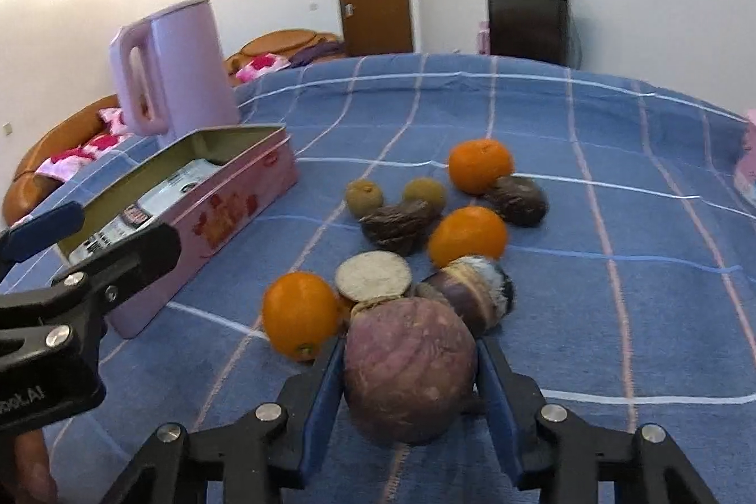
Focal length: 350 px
Q: Would you mind estimating how wide the round purple-brown fruit at [411, 351] is, in mm? Answer in a sentence.
A: A grasp on the round purple-brown fruit at [411, 351] requires a jaw opening of about 40mm.
Q: What's the depth to the orange at [477, 231], in mm? Answer in a sentence.
A: The camera is separated from the orange at [477, 231] by 170mm.
Q: Find the depth of the round purple-brown fruit at [411, 351]. (Unit: mm) Answer in a sentence.
A: Along the camera's viewing axis, the round purple-brown fruit at [411, 351] is 96mm out.
